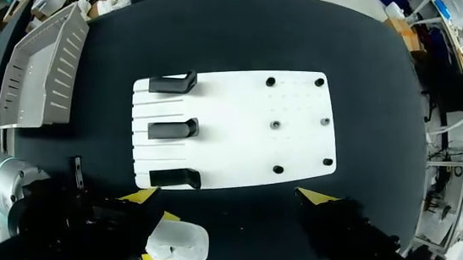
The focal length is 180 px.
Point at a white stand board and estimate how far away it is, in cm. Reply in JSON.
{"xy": [239, 146], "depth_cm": 23.3}
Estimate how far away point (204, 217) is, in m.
0.230
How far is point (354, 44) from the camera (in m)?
0.270
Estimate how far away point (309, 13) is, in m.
0.273
